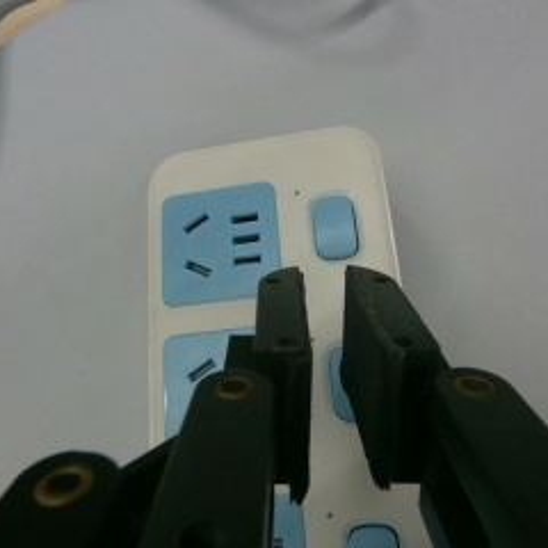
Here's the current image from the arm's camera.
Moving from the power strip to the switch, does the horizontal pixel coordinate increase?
yes
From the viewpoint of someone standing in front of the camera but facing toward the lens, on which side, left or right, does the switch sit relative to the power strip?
left
